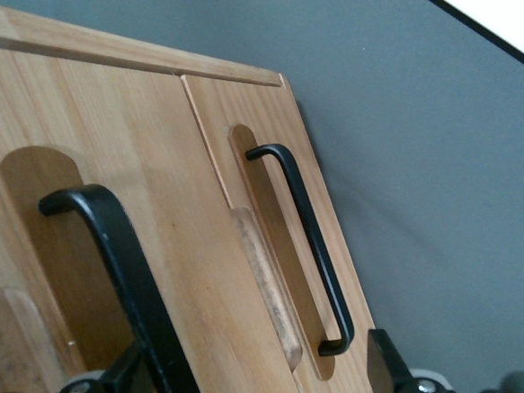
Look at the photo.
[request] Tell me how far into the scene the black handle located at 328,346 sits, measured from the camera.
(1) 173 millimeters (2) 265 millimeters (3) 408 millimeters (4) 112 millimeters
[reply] (2) 265 millimeters
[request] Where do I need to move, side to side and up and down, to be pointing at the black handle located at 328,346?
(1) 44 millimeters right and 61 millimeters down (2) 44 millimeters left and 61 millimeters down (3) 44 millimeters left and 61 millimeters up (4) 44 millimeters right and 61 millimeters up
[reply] (1) 44 millimeters right and 61 millimeters down
